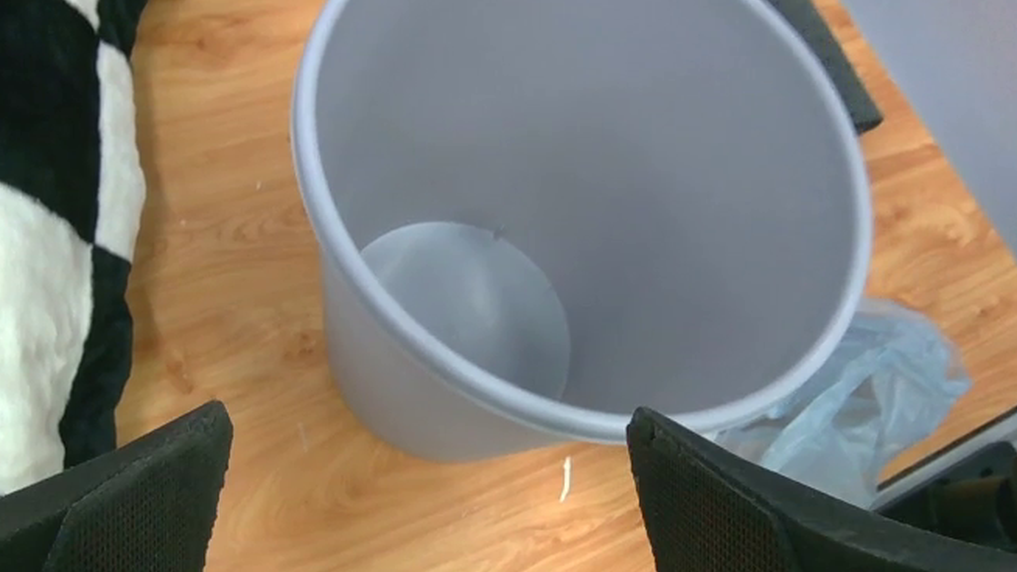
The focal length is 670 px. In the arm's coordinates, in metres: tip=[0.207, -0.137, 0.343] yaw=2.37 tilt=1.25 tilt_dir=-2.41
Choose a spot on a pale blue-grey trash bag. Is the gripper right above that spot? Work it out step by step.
Pale blue-grey trash bag: at (866, 409)
Going straight down, the gripper lands at: (331, 524)
Offset right in the image ≈ 0.365 m
Offset up in the image ≈ 0.082 m
Image right, in the arm's axes = (cos(yaw), sin(yaw)) = (cos(2.37), sin(2.37)) = (-0.717, 0.697)
Image up, in the arm's axes = (-sin(yaw), cos(yaw)) = (-0.697, -0.717)
Move = offset right × image right + offset up × image up = 0.365 × (-0.717, 0.697) + 0.082 × (-0.697, -0.717) = (-0.319, 0.196) m
Goal = tip + move = (0.207, -0.137) + (-0.319, 0.196) = (-0.112, 0.059) m
Length of the move = √((-0.319)² + 0.196²) = 0.374 m
Lined up (within 0.02 m)? 0.374 ≥ 0.02, so no
